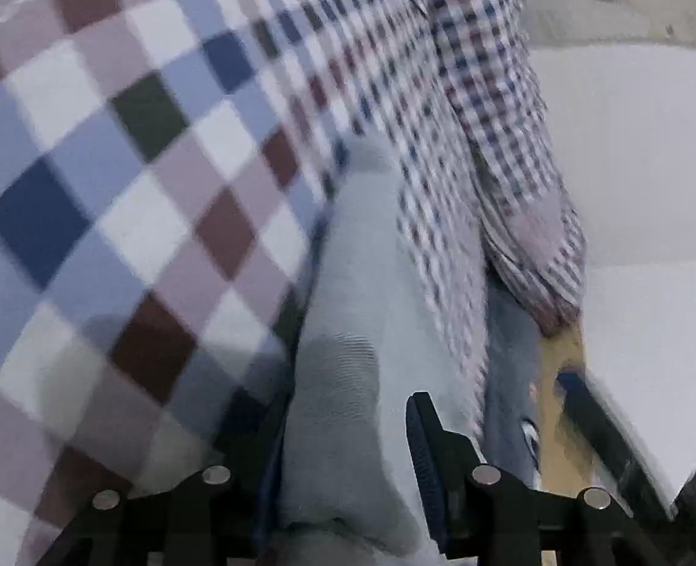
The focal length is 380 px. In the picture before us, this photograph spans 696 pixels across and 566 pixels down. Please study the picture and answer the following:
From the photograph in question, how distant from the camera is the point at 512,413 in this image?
96.1cm

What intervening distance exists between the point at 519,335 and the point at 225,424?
1.217 metres

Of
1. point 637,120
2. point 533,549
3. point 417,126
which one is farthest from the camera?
point 637,120

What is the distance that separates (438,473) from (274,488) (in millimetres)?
40

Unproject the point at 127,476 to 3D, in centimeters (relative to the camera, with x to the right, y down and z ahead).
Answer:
(-5.4, 4.7, 7.1)

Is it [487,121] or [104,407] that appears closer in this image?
[104,407]

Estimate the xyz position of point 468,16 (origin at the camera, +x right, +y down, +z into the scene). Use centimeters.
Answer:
(22.0, -49.4, 53.4)

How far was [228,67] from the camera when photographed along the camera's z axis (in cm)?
11.7

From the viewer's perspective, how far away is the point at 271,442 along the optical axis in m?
0.088

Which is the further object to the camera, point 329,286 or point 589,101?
point 589,101

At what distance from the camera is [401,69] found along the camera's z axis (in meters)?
0.379

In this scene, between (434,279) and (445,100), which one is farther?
(445,100)

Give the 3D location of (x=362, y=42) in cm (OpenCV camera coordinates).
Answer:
(1.1, -19.9, 26.2)

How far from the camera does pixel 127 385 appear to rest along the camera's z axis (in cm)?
7.7

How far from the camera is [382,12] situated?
1.104 ft

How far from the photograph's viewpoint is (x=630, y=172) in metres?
1.106

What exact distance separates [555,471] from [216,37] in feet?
4.556

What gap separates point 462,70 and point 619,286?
1286 mm

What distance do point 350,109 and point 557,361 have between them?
4.515 feet

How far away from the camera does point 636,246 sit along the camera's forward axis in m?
1.325

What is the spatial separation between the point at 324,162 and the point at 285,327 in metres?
0.090

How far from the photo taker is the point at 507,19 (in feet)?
1.777

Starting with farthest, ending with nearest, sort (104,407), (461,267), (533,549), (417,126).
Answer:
(461,267), (417,126), (104,407), (533,549)
